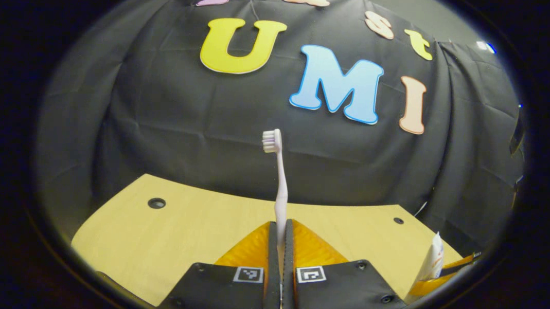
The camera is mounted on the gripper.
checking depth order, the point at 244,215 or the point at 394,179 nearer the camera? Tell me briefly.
The point at 244,215 is the nearer one.

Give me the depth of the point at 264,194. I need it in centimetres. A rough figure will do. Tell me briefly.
Around 67 cm.

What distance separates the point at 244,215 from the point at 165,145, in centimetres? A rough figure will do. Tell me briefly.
About 44 cm.

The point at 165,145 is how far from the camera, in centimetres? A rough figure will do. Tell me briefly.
Estimated at 57 cm.

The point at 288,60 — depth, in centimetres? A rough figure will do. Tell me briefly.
I'd estimate 52 cm.

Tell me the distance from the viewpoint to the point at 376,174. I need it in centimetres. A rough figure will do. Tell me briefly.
Estimated at 65 cm.

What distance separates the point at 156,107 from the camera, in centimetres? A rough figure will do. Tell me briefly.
It's 52 cm away.

